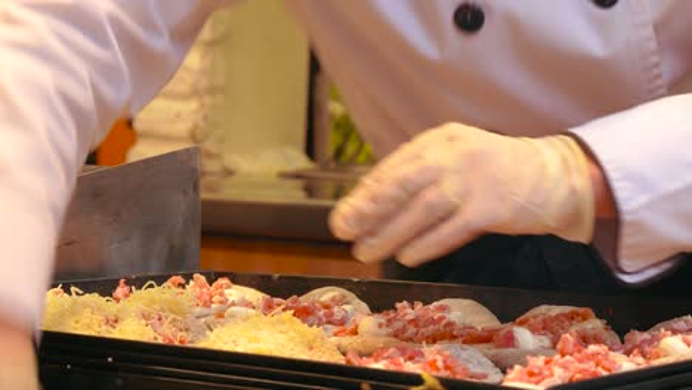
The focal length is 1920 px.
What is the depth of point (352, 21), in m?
1.66
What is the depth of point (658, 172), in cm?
140.8
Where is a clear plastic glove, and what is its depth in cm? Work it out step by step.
Position in the image: (466, 194)
Opposite edges: (330, 217), (587, 176)
Size in pixels = sqrt((587 - 330)^2 + (217 - 176)^2) = 260 px
Real size ≈ 18.0 cm
Distance = focal length * real size / size in pixels = 1920 * 18.0 / 260 = 132.9 cm
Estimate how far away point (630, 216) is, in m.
1.40
